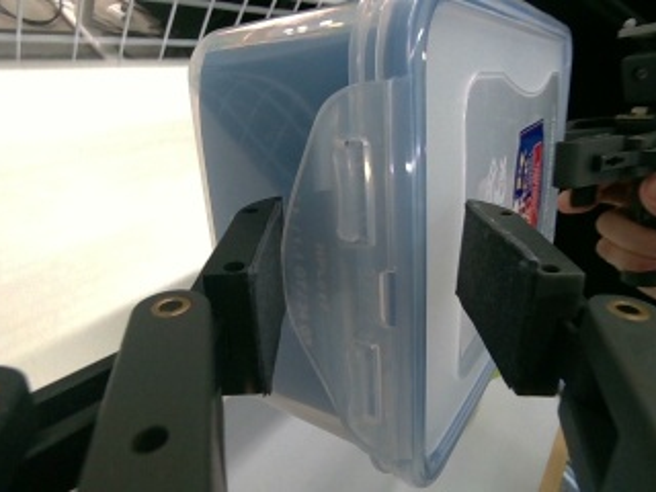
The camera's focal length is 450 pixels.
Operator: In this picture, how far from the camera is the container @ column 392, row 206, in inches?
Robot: ~4.0 inches
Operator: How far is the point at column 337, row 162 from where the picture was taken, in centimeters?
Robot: ~10.7 centimeters
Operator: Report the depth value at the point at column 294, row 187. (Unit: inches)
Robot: ~4.8 inches
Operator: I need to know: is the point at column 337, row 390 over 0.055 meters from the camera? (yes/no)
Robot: Yes
